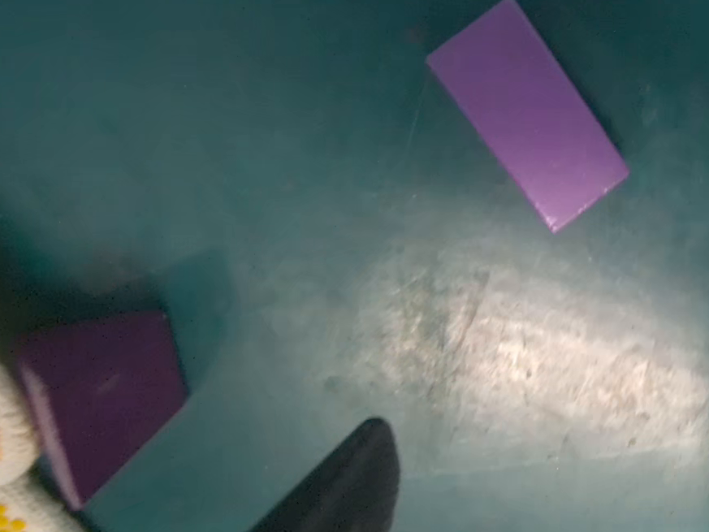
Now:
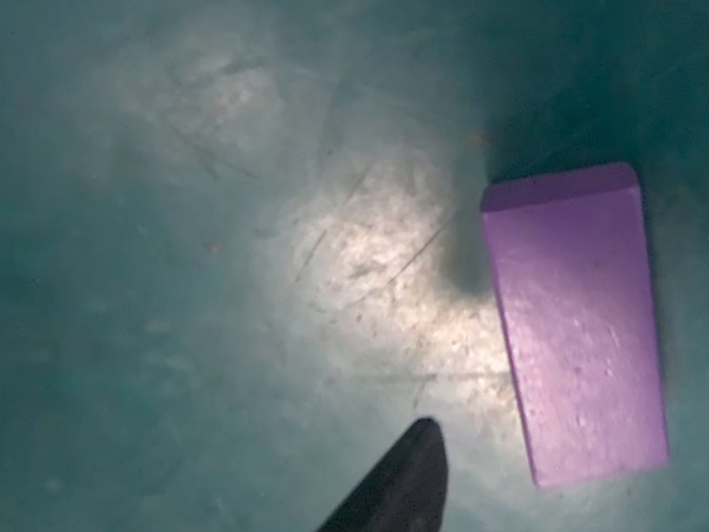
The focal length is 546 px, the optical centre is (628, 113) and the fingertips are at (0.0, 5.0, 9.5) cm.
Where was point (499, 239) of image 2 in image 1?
[444, 72]
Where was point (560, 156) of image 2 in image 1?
[467, 14]
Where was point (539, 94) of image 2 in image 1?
out of view
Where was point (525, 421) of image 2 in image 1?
[527, 195]
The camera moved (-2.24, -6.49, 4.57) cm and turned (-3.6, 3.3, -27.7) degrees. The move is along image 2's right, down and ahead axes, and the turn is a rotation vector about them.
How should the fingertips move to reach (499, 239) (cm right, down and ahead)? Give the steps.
In image 1: (444, 72)
Lens distortion: small
Corrected for the turn = (444, 72) rotated by (3.6, -3.3, 27.7) degrees = (457, -54)
Parallax in y = -54 - 239 = -293 px
Pixels from centre = -54 - 113 = -167 px
Depth = (focal length * move down - pixels from centre * move ahead) / parallax = (546 * (-6.49) - (-167) * 4.57) / (-293) = (-3543.54 - (-763.19)) / (-293) = -2780.35 / (-293) = 9.5 cm
Right of the camera ~ -2.2 cm
Down from the camera ~ 2.0 cm
From the fingertips = (right, down, depth) - fingertips = (-2.2, 2.0, 9.5) - (0.0, 5.0, 9.5) = (-2.2, -3.0, 0.0) cm
Between the fingers? no
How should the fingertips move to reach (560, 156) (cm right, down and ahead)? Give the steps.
In image 1: (467, 14)
Lens distortion: small
Corrected for the turn = (467, 14) rotated by (3.6, -3.3, 27.7) degrees = (506, -96)
Parallax in y = -96 - 156 = -252 px
Pixels from centre = -96 - 113 = -209 px
Depth = (focal length * move down - pixels from centre * move ahead) / parallax = (546 * (-6.49) - (-209) * 4.57) / (-252) = (-3543.54 - (-955.13)) / (-252) = -2588.41 / (-252) = 10.3 cm
Right of the camera = (x - centre x) * depth / focal length = (560 - 628) * 10.3 / 546 = -1.3 cm
Down from the camera = (y - centre y) * depth / focal length = (156 - 113) * 10.3 / 546 = 0.8 cm
From the fingertips = (right, down, depth) - fingertips = (-1.3, 0.8, 10.3) - (0.0, 5.0, 9.5) = (-1.3, -4.2, 0.8) cm
Between the fingers? no
